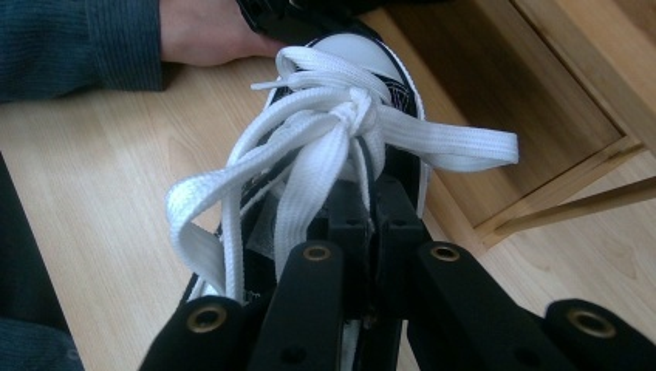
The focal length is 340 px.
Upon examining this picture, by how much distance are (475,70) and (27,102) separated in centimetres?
42.0

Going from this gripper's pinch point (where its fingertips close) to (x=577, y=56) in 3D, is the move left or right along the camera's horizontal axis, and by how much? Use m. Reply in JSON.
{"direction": "right", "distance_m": 0.084}

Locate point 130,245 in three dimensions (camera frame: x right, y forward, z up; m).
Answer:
(-0.159, 0.271, -0.049)

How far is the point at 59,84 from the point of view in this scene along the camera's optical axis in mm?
262

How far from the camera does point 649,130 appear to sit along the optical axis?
0.374 ft

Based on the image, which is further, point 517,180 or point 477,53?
point 477,53

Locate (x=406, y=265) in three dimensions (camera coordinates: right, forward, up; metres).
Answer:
(0.018, 0.079, -0.019)

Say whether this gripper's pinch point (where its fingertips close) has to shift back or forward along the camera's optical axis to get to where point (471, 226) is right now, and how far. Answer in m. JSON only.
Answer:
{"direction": "forward", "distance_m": 0.174}

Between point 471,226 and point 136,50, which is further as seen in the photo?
point 471,226

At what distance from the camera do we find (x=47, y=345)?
0.287m

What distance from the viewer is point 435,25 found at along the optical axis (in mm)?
347

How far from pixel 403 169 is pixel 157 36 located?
21.9cm

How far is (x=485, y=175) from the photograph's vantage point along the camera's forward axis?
0.304m

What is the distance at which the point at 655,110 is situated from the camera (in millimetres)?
111

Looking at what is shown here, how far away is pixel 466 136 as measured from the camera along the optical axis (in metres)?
0.120

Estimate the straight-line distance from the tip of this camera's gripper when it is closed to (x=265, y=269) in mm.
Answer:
43

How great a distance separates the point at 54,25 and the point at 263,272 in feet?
0.800

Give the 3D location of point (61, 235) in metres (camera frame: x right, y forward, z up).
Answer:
(-0.215, 0.269, -0.041)

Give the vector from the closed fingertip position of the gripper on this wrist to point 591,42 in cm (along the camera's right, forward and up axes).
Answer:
(8.4, 0.5, 5.7)

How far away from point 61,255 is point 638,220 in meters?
0.498

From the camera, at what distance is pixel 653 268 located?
0.965 feet

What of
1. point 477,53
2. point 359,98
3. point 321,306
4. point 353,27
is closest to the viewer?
point 321,306

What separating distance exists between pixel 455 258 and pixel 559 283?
0.283 meters

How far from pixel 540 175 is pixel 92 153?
0.401 m

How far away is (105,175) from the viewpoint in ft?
0.935

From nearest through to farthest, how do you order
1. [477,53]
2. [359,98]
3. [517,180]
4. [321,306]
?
[321,306] < [359,98] < [517,180] < [477,53]

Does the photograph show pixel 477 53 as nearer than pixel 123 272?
No
